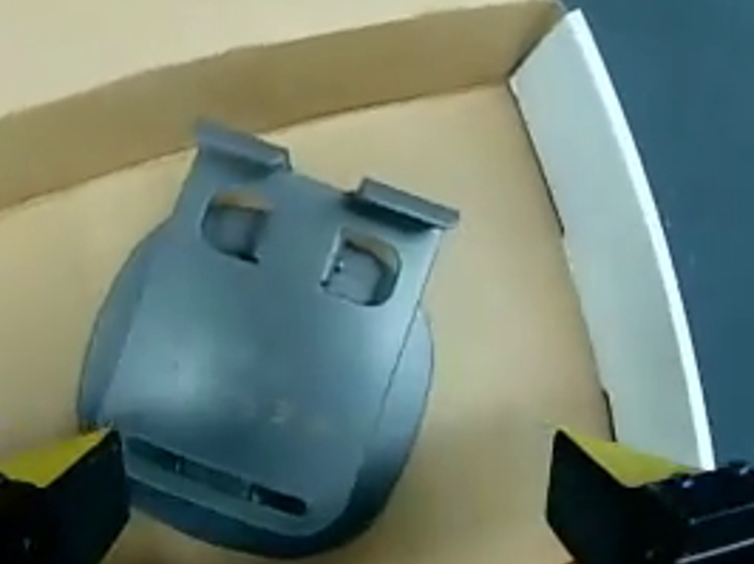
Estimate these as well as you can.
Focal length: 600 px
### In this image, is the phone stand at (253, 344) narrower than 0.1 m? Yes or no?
yes

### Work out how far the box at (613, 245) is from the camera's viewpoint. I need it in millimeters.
around 137 mm

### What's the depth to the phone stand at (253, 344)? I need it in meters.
around 0.137 m

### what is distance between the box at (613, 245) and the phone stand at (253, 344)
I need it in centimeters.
around 9.1 cm

